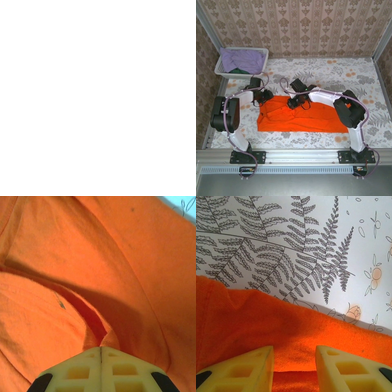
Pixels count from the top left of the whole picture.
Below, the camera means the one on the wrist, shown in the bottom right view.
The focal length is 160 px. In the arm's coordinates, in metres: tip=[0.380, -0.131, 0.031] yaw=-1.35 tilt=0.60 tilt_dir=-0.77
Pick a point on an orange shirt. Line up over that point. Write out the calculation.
Orange shirt: pixel (283, 335)
Spot straight below the gripper: (290, 348)
Offset right in the image ~ -0.004 m
Offset up in the image ~ 0.009 m
Image right, in the arm's axes = (cos(yaw), sin(yaw)) = (cos(-1.35), sin(-1.35)) = (0.219, -0.976)
Image up, in the arm's axes = (-sin(yaw), cos(yaw)) = (0.976, 0.219)
Move = offset right * image right + offset up * image up = -0.004 * (0.219, -0.976) + 0.009 * (0.976, 0.219) = (0.008, 0.006) m
Target = tip + move = (0.380, -0.131) + (0.008, 0.006) = (0.388, -0.125) m
Distance to move = sqrt(0.008**2 + 0.006**2) = 0.010 m
Already lined up (within 0.02 m)? 0.010 < 0.02, so yes
